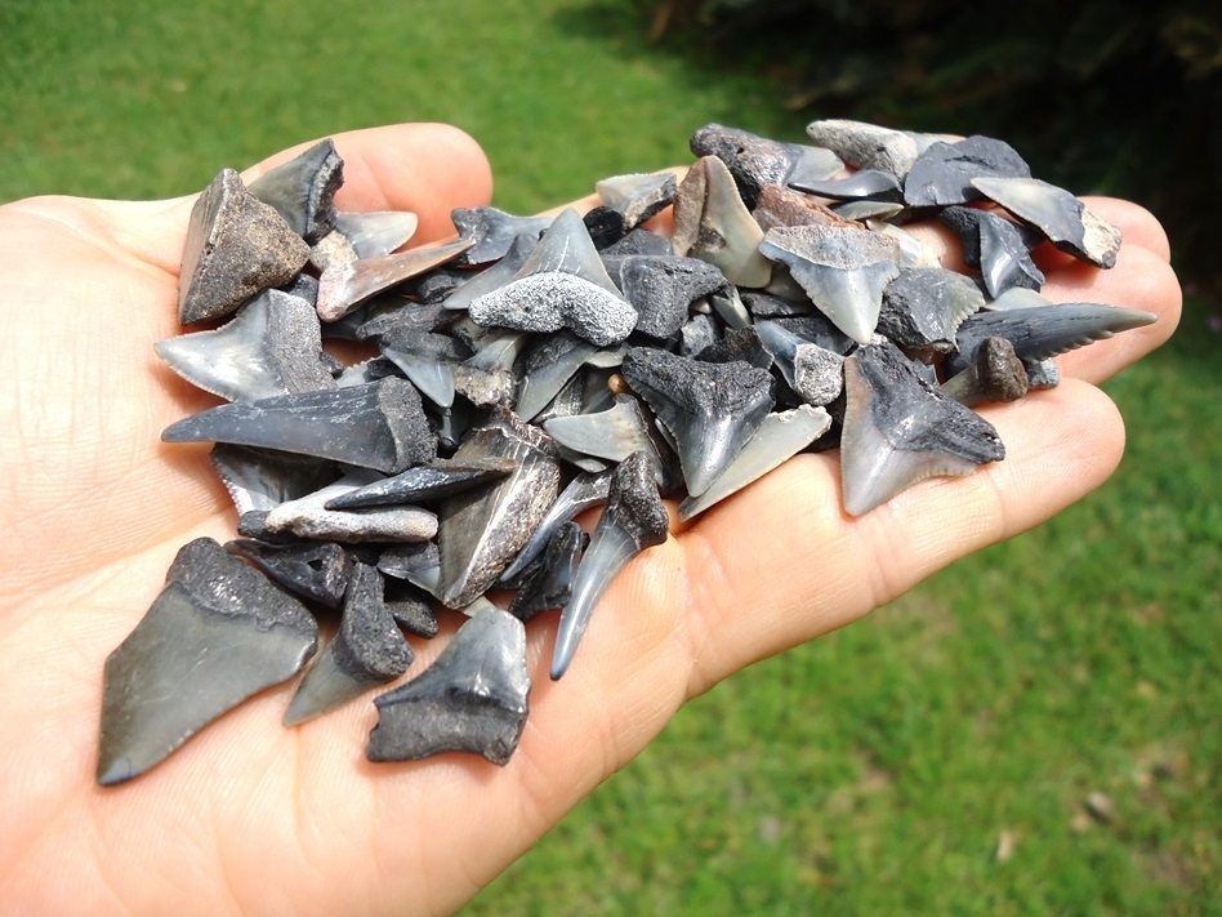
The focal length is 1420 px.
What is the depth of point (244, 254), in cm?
19.0
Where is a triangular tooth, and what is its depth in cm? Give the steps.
Position in the image: (324, 426)
Edges: (166, 428), (427, 426)
Size in pixels = √((427 − 166)² + (428 − 426)²) = 261 px
True size ≈ 3.2 cm
Depth = focal length × true size / size in pixels = 1420 × 3.2 / 261 = 17.4 cm
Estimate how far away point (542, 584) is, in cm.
17.0
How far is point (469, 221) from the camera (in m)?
0.210
